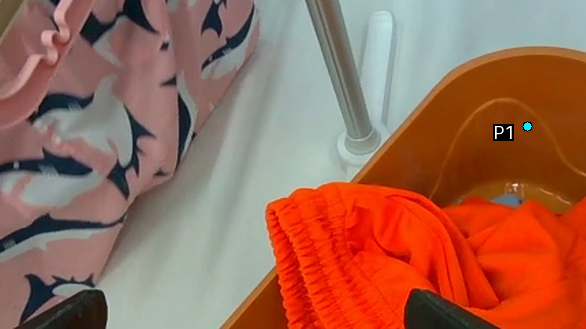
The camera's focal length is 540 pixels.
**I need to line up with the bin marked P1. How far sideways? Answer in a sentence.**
The side offset from the fingertips to the bin marked P1 works out to 20.9 centimeters right.

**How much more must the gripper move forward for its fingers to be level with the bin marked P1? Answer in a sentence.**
In the gripper's forward direction, the gap from the tips to the bin marked P1 measures 24.4 centimeters.

